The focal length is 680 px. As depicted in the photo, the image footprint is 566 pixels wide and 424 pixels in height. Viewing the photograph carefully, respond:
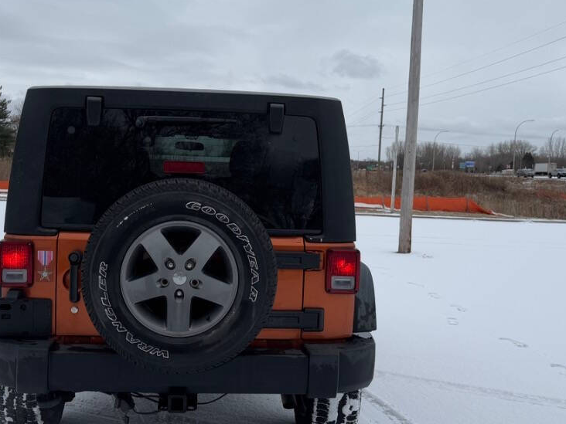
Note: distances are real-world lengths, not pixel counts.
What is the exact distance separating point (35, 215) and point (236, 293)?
1113 mm

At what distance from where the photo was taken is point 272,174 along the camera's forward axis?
3.53 m

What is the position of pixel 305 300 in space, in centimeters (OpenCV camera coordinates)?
(11, 44, 342)

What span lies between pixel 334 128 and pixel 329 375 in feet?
4.12

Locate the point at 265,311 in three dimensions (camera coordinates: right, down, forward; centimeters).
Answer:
(-8, 45, 306)

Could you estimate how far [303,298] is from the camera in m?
3.42

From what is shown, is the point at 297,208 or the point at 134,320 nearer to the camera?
the point at 134,320

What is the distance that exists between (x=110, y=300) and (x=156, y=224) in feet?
1.30

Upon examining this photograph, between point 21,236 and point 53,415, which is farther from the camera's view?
point 53,415

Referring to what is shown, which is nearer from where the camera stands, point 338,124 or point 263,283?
point 263,283

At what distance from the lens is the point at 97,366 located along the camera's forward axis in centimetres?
319

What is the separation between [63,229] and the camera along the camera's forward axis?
330 cm

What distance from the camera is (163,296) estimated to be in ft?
9.81

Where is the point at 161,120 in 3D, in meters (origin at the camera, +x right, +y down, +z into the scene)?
(-0.63, -0.47, 3.48)

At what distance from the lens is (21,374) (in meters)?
3.17

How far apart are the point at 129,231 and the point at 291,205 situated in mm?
923

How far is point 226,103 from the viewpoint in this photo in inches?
137

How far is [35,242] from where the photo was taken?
3265 mm

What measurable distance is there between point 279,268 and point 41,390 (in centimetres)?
129

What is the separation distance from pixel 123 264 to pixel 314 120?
1.28 m

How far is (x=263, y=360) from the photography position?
3291 millimetres
